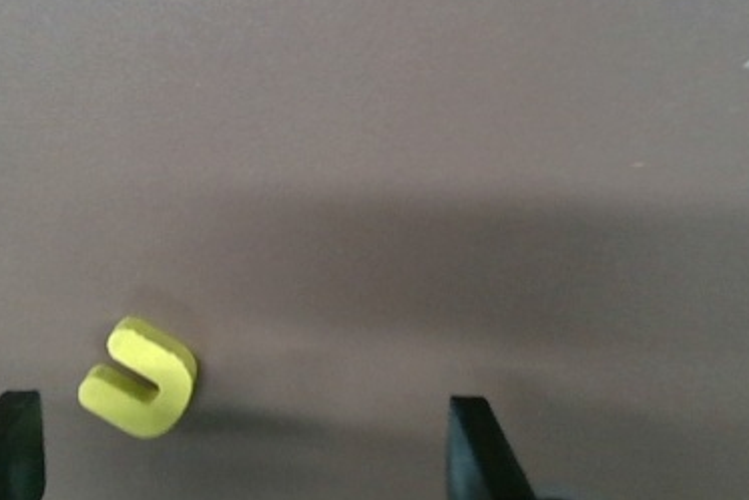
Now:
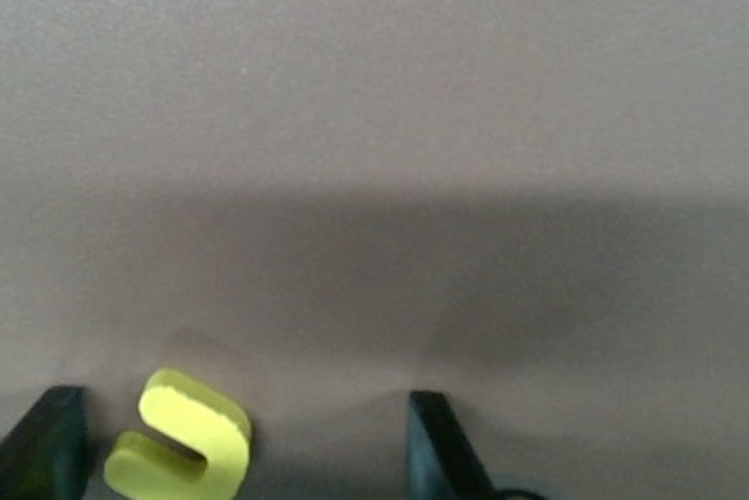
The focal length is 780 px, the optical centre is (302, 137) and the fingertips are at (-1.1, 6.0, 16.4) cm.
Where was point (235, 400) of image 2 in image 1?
[185, 344]
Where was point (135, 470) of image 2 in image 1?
[103, 394]
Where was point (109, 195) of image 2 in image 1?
[88, 177]
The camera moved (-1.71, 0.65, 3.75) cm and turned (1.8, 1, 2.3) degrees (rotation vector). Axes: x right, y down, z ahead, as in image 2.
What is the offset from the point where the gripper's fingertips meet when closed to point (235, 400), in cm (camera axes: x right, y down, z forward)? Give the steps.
In image 1: (185, 344)
Lens distortion: small
Without the rotation = (185, 344) rotated by (-1.8, -1, -2.3) degrees = (179, 376)
Parallax in x = 179 - 235 = -56 px
Pixels from centre = 179 - 302 = -123 px
Depth = (focal length · move right - pixels from centre · move ahead) / parallax = (780 · (-1.71) - (-123) · 3.75) / (-56) = (-1333.8 - (-461.25)) / (-56) = -872.55 / (-56) = 15.6 cm
Right of the camera = (x - centre x) · depth / focal length = (235 - 302) · 15.6 / 780 = -1.3 cm
Down from the camera = (y - centre y) · depth / focal length = (400 - 137) · 15.6 / 780 = 5.3 cm
From the fingertips = (right, down, depth) - fingertips = (-1.3, 5.3, 15.6) - (-1.1, 6.0, 16.4) = (-0.2, -0.7, -0.8) cm
Would closing now pinch that exact spot? yes
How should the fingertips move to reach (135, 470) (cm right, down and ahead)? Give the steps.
In image 1: (103, 394)
Lens distortion: small
Without the rotation = (103, 394) rotated by (-1.8, -1, -2.3) degrees = (97, 431)
Parallax in y = 431 - 470 = -39 px
Pixels from centre = 431 - 137 = 294 px
Depth = (focal length · move down - pixels from centre · move ahead) / parallax = (780 · 0.65 - 294 · 3.75) / (-39) = (507 - 1102.5) / (-39) = -595.5 / (-39) = 15.3 cm
Right of the camera = (x - centre x) · depth / focal length = (135 - 302) · 15.3 / 780 = -3.3 cm
Down from the camera = (y - centre y) · depth / focal length = (470 - 137) · 15.3 / 780 = 6.5 cm
From the fingertips = (right, down, depth) - fingertips = (-3.3, 6.5, 15.3) - (-1.1, 6.0, 16.4) = (-2.2, 0.5, -1.1) cm
Would closing now pinch that exact spot? maybe
